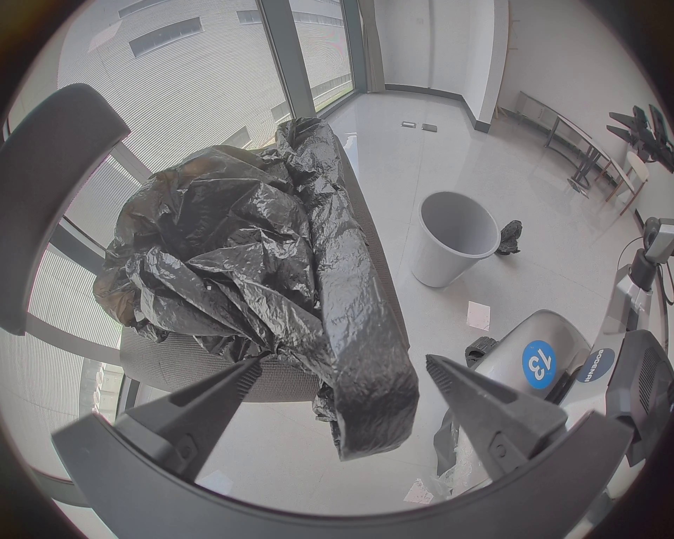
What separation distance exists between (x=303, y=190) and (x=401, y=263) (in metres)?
0.537

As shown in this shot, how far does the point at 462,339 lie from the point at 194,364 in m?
0.644

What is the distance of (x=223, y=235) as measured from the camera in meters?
0.111

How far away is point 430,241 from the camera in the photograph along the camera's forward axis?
391 millimetres

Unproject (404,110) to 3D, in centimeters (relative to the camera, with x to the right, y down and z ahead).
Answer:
(66.1, -156.5, 134.2)

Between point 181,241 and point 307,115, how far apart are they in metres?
1.504

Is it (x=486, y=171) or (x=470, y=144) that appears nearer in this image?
(x=486, y=171)

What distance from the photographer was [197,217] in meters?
0.103

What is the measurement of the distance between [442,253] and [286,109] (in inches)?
56.81

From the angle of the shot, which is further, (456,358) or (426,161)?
(426,161)

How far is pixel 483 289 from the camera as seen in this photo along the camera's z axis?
53.7 centimetres

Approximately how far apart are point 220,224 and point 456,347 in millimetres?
635

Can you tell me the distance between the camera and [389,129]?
112.6 centimetres

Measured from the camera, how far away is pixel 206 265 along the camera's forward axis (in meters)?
0.087

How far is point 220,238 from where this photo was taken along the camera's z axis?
111mm

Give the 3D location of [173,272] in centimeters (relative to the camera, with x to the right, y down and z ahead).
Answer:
(-9.1, 0.1, 7.9)

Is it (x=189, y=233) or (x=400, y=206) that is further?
(x=400, y=206)

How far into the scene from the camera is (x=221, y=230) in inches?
4.36

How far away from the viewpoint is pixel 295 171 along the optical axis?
0.565 feet

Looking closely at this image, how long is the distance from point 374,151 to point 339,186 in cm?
108.7

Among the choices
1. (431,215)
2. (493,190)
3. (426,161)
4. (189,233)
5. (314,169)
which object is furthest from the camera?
(426,161)

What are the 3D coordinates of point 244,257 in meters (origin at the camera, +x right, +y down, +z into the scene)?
(-0.053, -0.008, 0.098)

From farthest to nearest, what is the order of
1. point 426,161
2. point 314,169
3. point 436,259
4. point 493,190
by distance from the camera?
point 426,161, point 493,190, point 436,259, point 314,169
